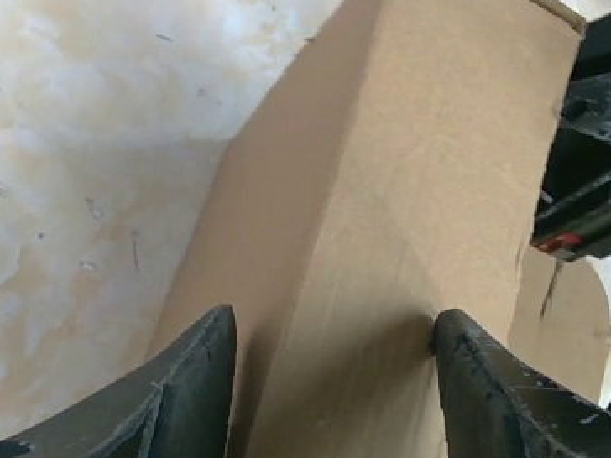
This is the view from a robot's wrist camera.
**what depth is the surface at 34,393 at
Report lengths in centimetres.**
27.0 centimetres

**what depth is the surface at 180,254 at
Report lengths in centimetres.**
31.0 centimetres

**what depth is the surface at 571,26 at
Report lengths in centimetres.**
18.4 centimetres

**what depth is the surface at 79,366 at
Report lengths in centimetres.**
28.0 centimetres

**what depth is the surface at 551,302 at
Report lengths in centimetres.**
43.0 centimetres

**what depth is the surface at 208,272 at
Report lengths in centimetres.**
23.9 centimetres

